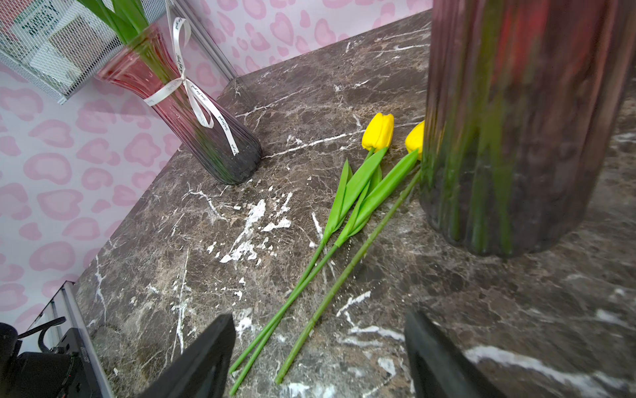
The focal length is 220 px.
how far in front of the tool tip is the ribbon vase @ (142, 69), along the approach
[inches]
9.5 in.
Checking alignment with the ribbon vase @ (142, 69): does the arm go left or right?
Left.
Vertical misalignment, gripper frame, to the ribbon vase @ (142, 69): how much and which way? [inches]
3.9 in up.
